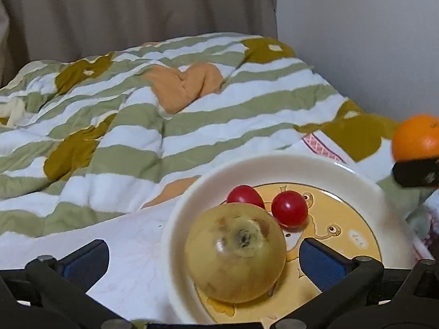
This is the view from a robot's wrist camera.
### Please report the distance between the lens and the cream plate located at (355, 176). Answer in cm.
roughly 25cm

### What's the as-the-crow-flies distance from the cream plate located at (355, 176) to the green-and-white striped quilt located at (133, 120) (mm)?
roughly 506mm

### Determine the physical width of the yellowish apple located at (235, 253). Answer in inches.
roughly 3in

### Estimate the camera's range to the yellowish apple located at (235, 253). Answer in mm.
roughly 178mm

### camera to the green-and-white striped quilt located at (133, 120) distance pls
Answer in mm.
roughly 640mm

